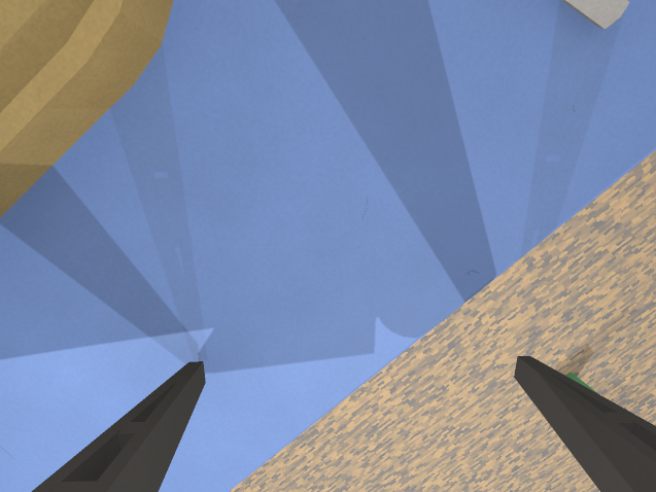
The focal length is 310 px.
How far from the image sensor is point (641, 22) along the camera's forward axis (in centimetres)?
6.7

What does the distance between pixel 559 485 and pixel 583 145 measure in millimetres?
1692

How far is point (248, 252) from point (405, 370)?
43.20 inches

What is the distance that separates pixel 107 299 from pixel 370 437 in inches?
49.17

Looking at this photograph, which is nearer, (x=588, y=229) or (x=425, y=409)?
(x=588, y=229)

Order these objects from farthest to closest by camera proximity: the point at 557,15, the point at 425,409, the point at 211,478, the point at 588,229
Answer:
the point at 425,409 > the point at 588,229 > the point at 211,478 > the point at 557,15

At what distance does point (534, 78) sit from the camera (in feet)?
0.23

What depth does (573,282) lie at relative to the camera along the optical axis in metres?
1.00

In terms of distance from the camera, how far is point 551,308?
3.355ft

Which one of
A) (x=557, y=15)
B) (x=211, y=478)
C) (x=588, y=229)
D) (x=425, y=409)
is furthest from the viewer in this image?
(x=425, y=409)

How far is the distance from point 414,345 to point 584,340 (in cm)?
57.8

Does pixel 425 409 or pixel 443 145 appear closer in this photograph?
pixel 443 145

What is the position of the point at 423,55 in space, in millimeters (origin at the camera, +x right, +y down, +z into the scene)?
(20, -40, 66)

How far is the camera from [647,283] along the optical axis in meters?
1.02

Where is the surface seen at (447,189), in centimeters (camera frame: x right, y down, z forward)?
(2.8, -1.3, 7.3)

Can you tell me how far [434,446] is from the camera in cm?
113.5

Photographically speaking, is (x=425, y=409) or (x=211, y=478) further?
(x=425, y=409)

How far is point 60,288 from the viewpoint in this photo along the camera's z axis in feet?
0.24

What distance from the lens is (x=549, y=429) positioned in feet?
3.74

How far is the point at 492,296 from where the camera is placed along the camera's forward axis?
3.291 ft

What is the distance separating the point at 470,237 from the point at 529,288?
3.663 ft

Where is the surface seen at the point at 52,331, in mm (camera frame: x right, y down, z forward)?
(-68, 21, 77)

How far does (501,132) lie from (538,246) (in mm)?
1085
